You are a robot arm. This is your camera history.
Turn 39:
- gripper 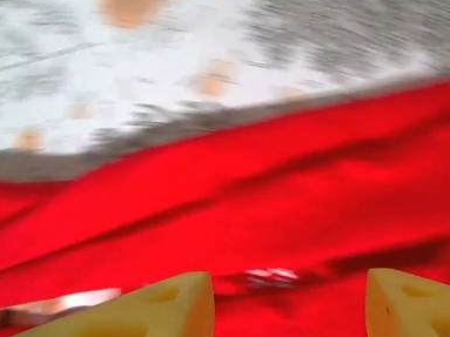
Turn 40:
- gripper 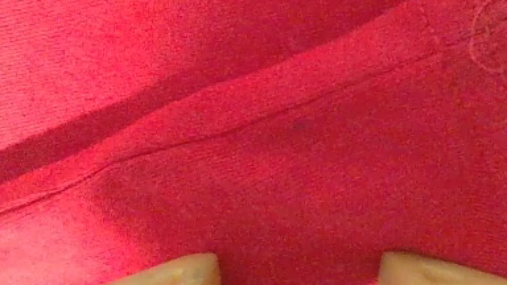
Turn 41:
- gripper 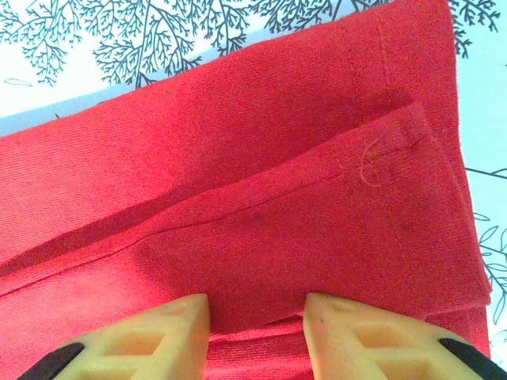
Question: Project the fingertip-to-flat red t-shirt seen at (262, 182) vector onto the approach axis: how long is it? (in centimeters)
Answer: 1.1

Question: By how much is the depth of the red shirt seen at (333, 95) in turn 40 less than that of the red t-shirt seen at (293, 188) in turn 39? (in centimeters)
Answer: 12.7

